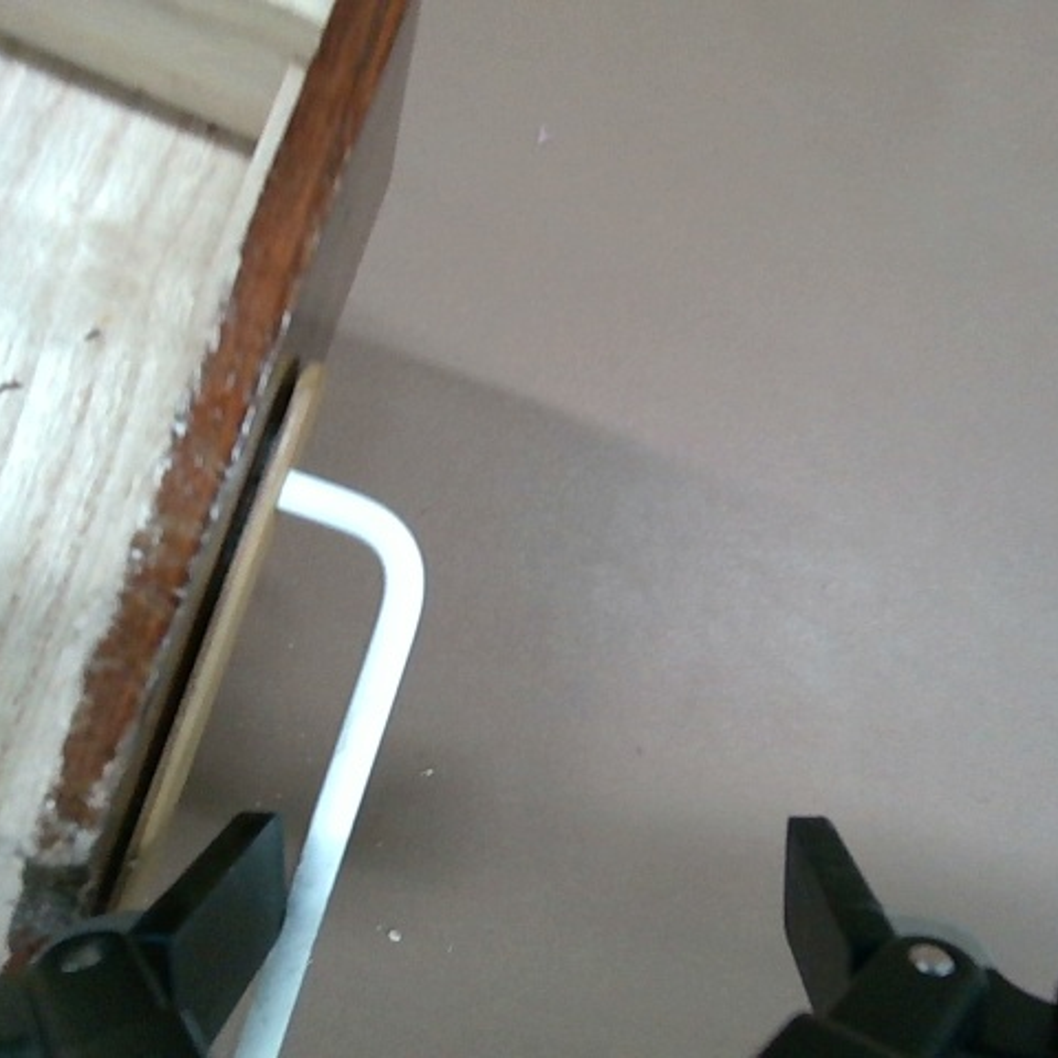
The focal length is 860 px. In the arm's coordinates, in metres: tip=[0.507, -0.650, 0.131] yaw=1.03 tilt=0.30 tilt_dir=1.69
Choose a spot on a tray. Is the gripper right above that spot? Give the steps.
Tray: at (34, 441)
Going straight down, the gripper lands at: (469, 755)
Offset right in the image ≈ -0.097 m
Offset up in the image ≈ 0.083 m
Image right, in the arm's axes = (cos(yaw), sin(yaw)) = (cos(1.03), sin(1.03)) = (0.515, 0.857)
Image up, in the arm's axes = (-sin(yaw), cos(yaw)) = (-0.857, 0.515)
Move = offset right · image right + offset up · image up = -0.097 · (0.515, 0.857) + 0.083 · (-0.857, 0.515) = (-0.121, -0.040) m
Target = tip + move = (0.507, -0.650) + (-0.121, -0.040) = (0.386, -0.690) m
Distance to move = √((-0.121)² + (-0.040)²) = 0.127 m
Lined up (within 0.02 m)? 0.127 ≥ 0.02, so no
